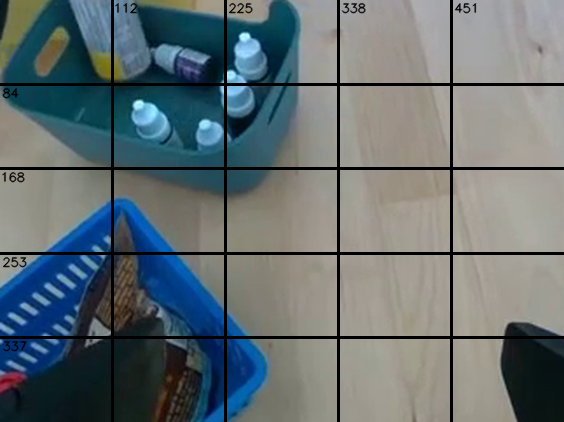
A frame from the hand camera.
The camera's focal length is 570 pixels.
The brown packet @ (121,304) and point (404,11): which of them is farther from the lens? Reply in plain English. My answer is point (404,11).
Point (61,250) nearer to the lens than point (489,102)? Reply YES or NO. YES
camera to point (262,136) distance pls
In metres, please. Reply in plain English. 0.288 m.
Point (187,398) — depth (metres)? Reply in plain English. About 0.244 m from the camera.
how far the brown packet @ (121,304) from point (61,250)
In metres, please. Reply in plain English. Looks like 0.071 m.
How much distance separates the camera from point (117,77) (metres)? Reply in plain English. Estimated at 0.342 m.
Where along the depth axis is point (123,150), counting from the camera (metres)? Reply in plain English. Depth: 0.298 m.
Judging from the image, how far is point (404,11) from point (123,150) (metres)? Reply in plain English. 0.198 m or so.
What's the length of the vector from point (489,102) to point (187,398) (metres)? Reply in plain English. It's about 0.229 m.
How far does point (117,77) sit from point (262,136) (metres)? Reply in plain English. Roughly 0.112 m.
